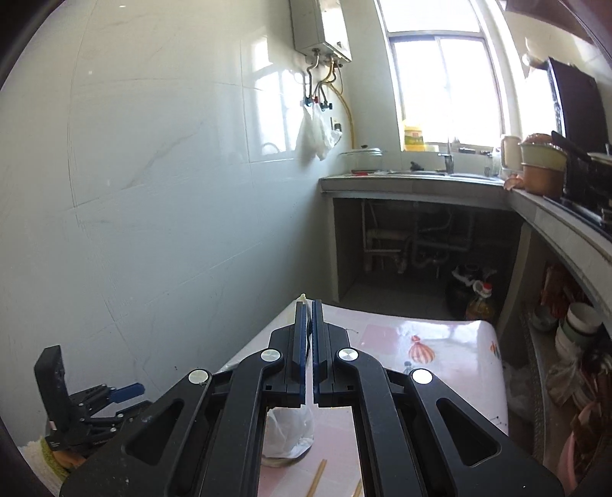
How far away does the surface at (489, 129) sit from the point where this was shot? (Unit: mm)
1097 mm

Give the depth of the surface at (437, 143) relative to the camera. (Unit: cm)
132.1 cm

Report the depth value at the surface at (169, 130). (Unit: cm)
49.1 cm

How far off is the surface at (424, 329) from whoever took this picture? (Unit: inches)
20.1 in

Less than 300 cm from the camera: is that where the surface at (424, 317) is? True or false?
true

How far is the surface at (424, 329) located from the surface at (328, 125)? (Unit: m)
1.029 m

